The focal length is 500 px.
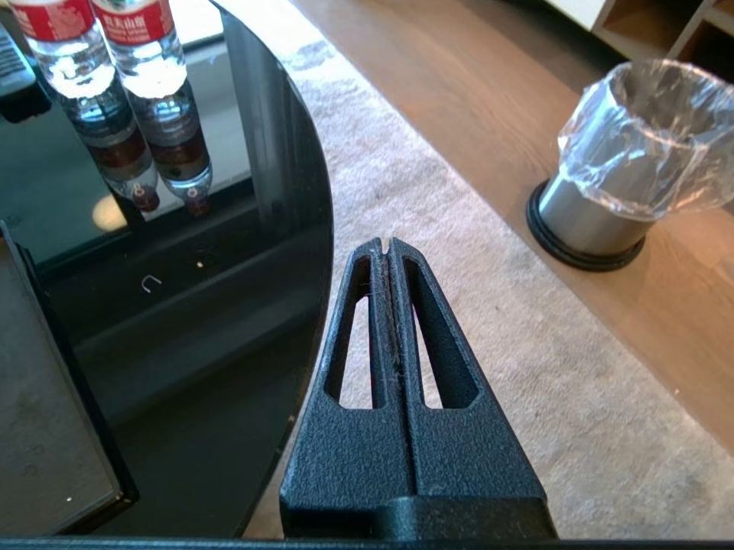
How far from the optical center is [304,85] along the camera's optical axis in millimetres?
1153

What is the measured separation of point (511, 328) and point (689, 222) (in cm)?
47.9

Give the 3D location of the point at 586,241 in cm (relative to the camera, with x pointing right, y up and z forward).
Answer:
(39.3, 5.9, 91.9)

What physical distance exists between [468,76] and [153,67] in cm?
94.5

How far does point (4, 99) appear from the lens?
44.4 cm

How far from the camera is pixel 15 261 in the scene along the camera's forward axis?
0.347m

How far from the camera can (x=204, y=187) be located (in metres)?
0.428

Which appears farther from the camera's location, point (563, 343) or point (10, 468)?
point (563, 343)

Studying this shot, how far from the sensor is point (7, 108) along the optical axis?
17.68 inches

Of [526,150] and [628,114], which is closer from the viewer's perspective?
[628,114]

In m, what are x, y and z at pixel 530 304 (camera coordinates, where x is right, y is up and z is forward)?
(0.286, -0.053, 0.895)

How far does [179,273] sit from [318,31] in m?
1.076

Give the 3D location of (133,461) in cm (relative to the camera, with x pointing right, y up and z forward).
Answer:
(-14.7, -11.7, 30.3)

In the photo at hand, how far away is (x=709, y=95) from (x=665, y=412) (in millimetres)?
498

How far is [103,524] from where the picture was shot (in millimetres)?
282

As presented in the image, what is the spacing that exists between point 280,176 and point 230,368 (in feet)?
0.600

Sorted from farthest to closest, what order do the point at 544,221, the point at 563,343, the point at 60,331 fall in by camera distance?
the point at 544,221 → the point at 563,343 → the point at 60,331

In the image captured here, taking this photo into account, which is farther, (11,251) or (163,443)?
(11,251)

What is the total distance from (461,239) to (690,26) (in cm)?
60.2

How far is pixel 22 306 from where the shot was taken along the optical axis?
0.341 metres

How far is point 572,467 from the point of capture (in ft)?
2.467

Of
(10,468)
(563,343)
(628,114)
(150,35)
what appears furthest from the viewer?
(563,343)

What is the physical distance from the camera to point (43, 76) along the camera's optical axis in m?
0.473
